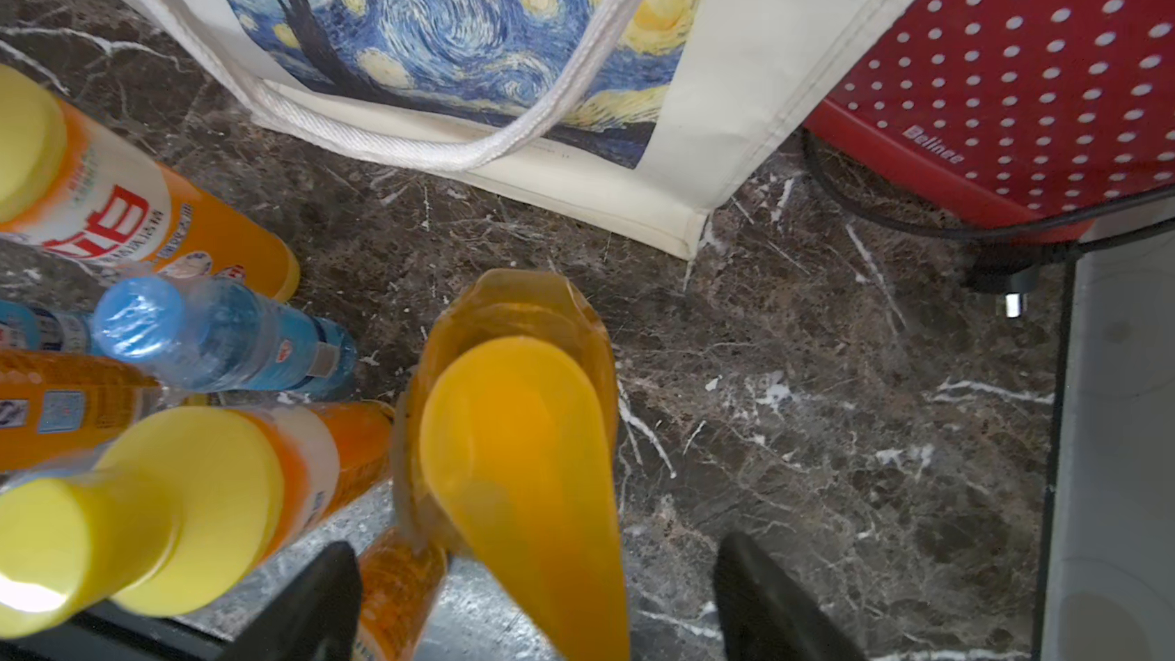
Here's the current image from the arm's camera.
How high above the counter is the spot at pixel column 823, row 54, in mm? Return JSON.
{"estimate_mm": 189}
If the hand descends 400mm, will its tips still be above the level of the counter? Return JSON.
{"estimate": false}
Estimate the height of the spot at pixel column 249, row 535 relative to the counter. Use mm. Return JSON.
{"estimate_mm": 199}
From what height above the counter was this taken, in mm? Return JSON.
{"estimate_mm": 346}
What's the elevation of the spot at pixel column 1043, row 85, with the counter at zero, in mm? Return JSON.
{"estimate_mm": 119}
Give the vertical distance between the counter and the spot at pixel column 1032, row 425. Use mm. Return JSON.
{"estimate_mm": 0}
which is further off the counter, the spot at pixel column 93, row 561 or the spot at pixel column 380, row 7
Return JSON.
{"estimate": "spot at pixel column 93, row 561"}
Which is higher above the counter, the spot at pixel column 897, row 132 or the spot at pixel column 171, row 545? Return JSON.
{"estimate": "spot at pixel column 171, row 545"}
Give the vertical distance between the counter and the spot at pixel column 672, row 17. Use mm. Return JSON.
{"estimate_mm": 184}
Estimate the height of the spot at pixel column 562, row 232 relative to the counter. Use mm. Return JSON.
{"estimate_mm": 0}
